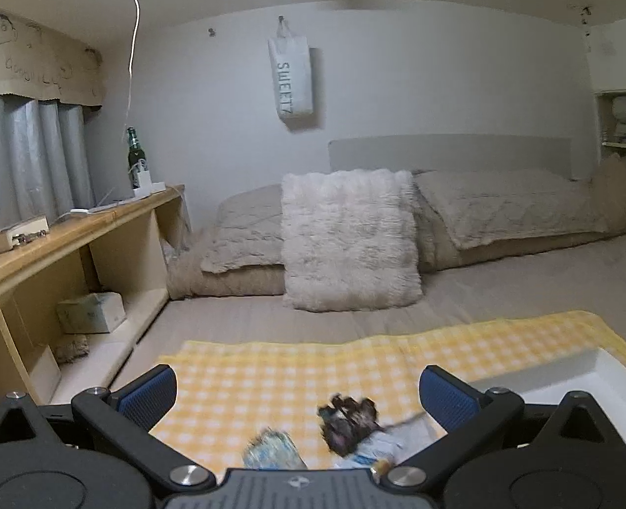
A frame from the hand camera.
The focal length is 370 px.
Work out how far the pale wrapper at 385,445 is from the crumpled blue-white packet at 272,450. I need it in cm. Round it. Looks like 15 cm.
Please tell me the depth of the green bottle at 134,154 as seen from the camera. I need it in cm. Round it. Estimated at 121 cm.
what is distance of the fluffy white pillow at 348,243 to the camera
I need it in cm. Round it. Approximately 91 cm.
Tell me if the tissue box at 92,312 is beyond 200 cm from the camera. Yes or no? No.
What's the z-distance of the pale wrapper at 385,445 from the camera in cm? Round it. Somewhere near 44 cm.
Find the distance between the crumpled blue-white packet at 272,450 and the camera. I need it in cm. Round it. 42 cm.
